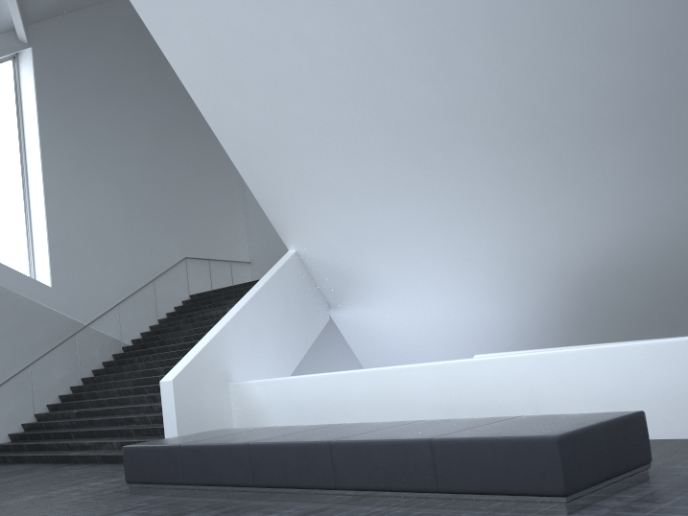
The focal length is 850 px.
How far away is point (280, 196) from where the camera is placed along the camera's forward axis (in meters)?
16.8

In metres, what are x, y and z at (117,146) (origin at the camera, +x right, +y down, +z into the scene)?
(-6.05, -2.99, 22.67)

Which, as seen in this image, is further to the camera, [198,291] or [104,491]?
[198,291]

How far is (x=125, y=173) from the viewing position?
74.8ft

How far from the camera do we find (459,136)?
12.4 m

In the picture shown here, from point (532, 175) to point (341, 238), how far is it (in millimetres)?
5443

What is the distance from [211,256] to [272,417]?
12.4 m

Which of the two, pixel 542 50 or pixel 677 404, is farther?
pixel 542 50

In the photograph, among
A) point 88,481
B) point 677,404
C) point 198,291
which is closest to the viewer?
point 677,404

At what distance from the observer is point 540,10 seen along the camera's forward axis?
32.2 feet

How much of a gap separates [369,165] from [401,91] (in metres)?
2.21

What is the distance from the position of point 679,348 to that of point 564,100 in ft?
11.3

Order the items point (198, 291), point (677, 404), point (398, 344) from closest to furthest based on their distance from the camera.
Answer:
point (677, 404), point (398, 344), point (198, 291)

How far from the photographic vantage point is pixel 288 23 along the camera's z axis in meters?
12.3

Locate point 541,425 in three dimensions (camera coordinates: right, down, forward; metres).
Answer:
(1.61, 1.37, 6.97)

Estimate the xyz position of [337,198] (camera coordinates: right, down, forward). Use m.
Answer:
(-0.13, -1.11, 15.70)

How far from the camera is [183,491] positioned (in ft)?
30.2

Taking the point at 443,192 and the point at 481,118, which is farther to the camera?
the point at 443,192

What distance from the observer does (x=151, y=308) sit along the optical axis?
22.8 metres

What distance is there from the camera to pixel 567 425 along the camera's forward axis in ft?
22.1

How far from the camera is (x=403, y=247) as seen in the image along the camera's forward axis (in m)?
16.0

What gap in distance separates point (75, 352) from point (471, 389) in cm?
1209

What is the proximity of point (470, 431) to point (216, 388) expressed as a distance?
774 centimetres
